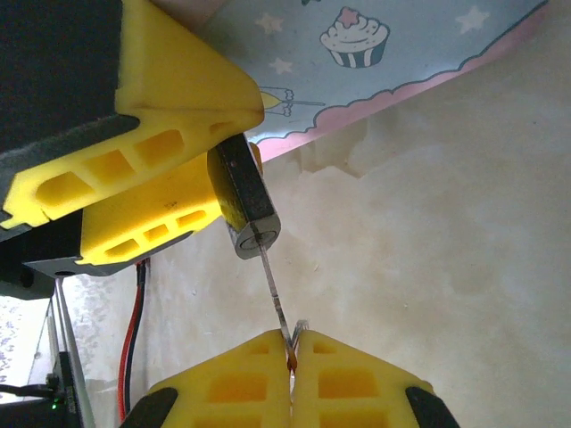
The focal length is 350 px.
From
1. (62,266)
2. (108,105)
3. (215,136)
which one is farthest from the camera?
(62,266)

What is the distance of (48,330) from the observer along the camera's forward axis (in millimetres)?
587

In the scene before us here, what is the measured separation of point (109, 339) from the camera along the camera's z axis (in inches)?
13.06

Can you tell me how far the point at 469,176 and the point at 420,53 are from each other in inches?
1.51

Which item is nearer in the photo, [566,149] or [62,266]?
[566,149]

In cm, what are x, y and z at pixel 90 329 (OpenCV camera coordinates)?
(-21.9, 12.6, 39.1)

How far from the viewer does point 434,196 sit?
0.362 ft

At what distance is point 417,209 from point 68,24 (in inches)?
4.02

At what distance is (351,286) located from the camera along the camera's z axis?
0.128m

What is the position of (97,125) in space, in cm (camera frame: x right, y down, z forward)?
(-3.3, -1.6, 6.1)

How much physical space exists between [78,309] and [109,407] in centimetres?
19.7

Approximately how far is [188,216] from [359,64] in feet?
0.232

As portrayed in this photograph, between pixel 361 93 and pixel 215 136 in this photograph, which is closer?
pixel 215 136

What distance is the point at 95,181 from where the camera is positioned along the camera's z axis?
7.3 centimetres

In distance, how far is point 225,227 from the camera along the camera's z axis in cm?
20.5

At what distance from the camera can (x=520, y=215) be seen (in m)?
0.091

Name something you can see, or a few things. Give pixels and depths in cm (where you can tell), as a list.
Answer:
- key (275, 299)
- padlock (245, 201): 8.7 cm

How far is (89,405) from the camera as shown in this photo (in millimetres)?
341
